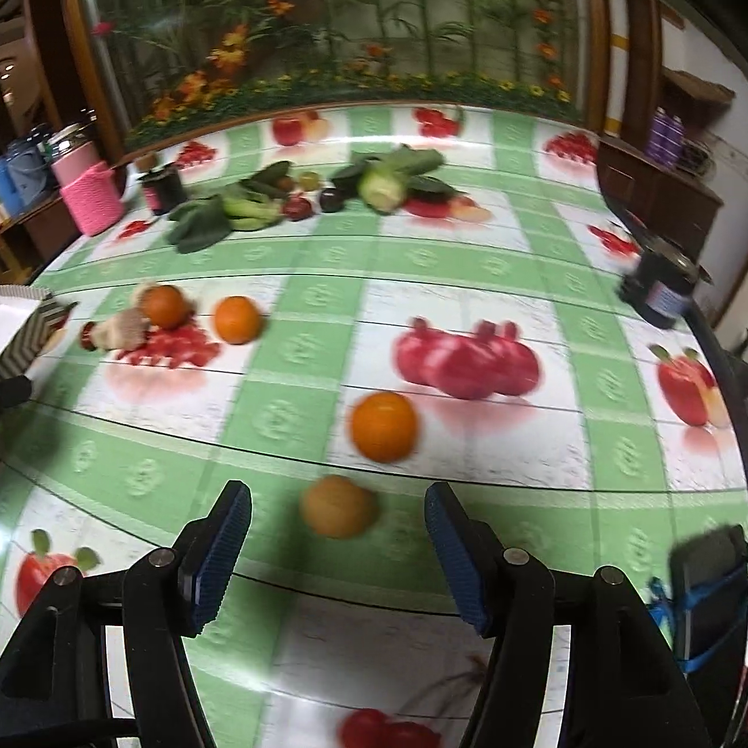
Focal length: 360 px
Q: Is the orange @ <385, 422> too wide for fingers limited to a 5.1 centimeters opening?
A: no
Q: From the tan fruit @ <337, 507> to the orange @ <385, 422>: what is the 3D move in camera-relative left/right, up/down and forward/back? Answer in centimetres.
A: right by 2.0 / up by 3.3 / forward by 1.3
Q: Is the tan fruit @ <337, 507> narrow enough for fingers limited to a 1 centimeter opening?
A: no
